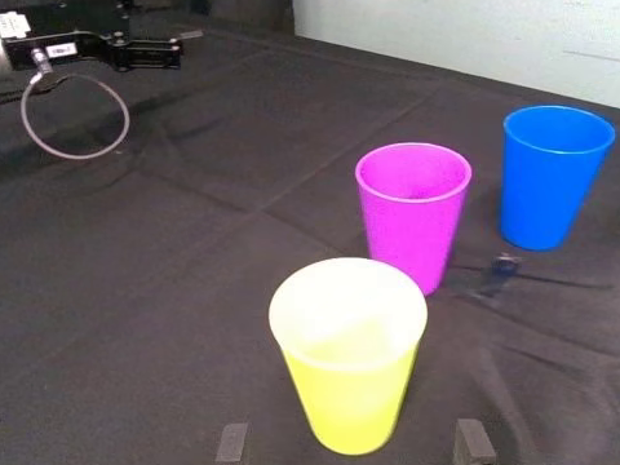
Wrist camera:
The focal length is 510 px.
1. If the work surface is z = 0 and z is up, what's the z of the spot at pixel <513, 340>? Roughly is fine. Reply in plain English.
Its height is 0 cm.
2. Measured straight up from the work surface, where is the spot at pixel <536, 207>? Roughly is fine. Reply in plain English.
It's 4 cm up.
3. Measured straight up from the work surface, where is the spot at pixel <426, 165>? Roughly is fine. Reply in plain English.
It's 7 cm up.
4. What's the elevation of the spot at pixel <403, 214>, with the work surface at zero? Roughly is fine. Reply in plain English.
It's 7 cm up.
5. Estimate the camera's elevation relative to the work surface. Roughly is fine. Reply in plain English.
The camera is at 24 cm.
